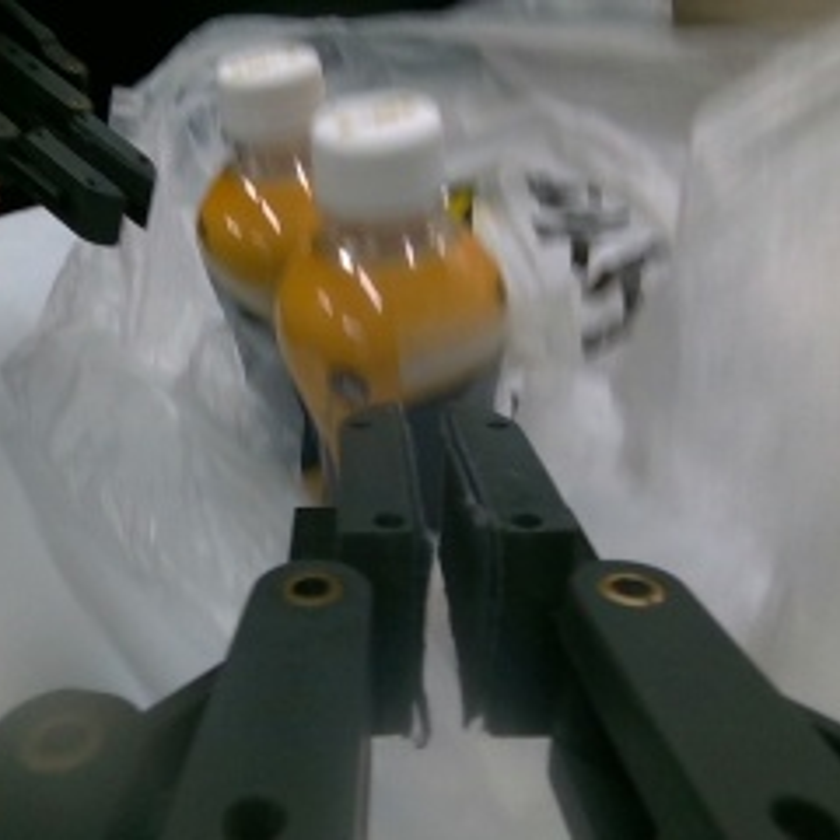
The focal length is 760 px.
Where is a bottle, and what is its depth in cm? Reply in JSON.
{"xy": [390, 306], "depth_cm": 17.2}
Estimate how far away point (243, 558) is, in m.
0.289
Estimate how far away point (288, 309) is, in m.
0.184
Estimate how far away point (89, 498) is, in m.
0.322
